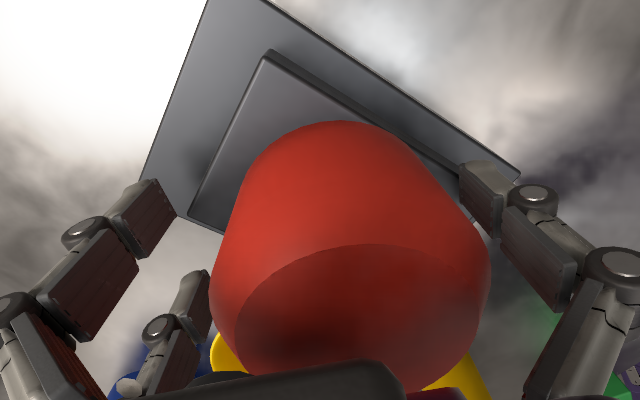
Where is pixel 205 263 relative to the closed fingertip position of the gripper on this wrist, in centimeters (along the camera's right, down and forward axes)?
(-9.3, 4.5, 11.1)

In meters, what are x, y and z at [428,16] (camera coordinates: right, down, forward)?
(0.061, -0.104, 0.185)

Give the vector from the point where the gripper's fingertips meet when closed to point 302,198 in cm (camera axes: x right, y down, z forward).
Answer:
(-0.5, -0.7, -7.1)

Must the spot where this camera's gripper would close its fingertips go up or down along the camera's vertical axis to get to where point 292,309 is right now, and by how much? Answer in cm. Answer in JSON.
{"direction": "down", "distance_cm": 2.3}

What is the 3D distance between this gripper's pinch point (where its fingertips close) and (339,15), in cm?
11.4

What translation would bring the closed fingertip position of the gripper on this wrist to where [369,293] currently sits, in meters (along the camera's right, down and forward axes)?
(0.013, 0.018, -0.069)

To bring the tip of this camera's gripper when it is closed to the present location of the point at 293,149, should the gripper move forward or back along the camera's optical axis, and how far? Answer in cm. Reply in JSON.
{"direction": "back", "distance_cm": 4.1}

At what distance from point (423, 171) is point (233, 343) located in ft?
0.255

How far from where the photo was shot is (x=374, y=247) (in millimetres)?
78

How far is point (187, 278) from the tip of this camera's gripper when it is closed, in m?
0.074

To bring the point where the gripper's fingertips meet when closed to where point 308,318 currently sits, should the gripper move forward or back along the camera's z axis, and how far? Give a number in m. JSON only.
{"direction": "back", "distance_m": 0.065}

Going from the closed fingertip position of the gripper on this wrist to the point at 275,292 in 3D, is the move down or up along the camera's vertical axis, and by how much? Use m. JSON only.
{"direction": "down", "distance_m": 0.017}

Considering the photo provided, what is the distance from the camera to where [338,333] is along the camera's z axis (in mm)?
92

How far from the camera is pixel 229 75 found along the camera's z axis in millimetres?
148

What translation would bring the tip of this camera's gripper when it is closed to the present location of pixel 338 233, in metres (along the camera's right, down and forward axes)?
(0.004, 0.002, -0.076)

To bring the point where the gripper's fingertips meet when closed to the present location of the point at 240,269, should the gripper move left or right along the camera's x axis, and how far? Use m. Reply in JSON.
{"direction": "left", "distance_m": 0.021}

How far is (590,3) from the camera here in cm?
18.6

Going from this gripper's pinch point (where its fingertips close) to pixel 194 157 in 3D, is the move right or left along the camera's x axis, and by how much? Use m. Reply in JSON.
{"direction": "left", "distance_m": 0.064}

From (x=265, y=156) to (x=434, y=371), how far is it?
9.4cm

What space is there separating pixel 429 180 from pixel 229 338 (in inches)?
2.97
